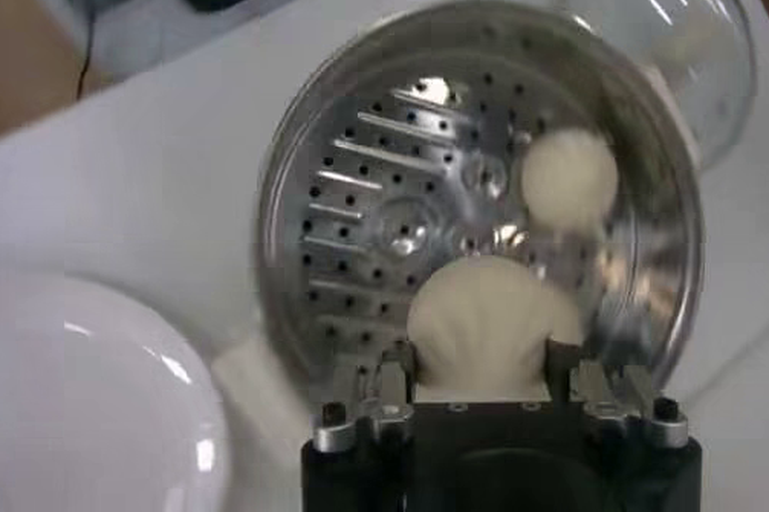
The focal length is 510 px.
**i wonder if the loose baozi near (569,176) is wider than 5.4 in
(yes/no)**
No

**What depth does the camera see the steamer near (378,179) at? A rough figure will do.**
Depth: 0.36 m.

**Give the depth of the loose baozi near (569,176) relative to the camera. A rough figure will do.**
It's about 0.36 m away.

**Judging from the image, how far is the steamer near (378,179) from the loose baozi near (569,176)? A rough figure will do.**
0.14 m

